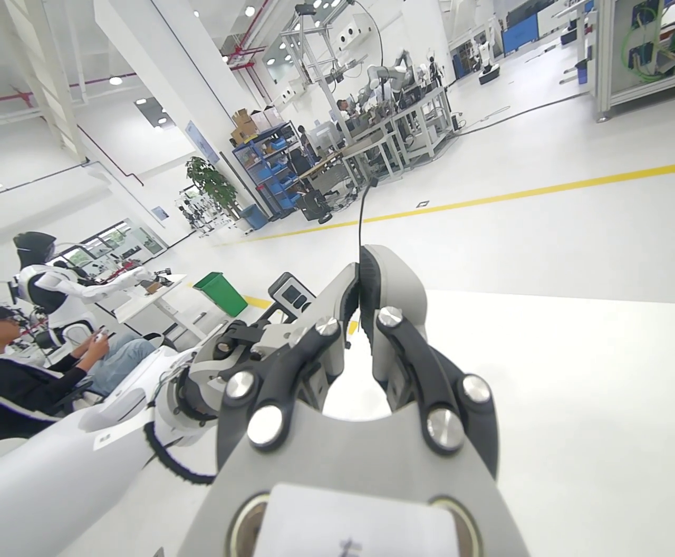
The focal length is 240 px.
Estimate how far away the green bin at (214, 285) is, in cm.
232.5
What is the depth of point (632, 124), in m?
1.967
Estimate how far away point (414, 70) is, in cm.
343.7
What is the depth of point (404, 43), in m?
4.630
